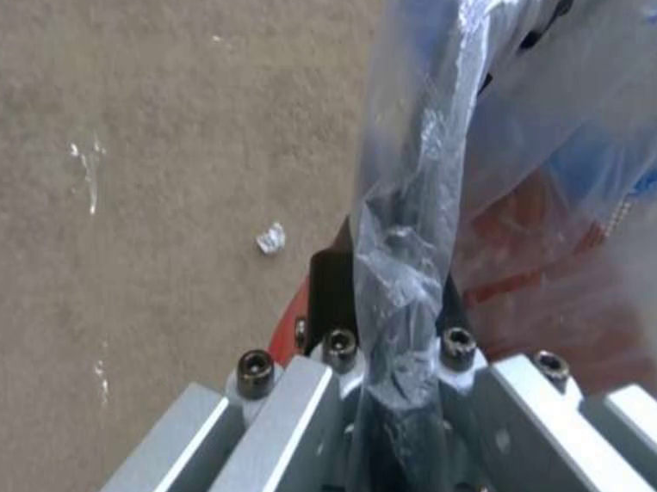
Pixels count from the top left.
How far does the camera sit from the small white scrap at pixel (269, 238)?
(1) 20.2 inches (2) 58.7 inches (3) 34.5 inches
1

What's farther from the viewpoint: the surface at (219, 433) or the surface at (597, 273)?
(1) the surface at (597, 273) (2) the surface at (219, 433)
1

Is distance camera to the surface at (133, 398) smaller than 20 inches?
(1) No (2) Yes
2

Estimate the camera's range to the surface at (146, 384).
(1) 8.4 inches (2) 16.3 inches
2

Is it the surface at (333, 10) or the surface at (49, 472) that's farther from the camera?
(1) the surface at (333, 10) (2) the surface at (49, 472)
1

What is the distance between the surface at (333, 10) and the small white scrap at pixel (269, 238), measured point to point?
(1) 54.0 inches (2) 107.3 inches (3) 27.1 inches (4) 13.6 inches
4

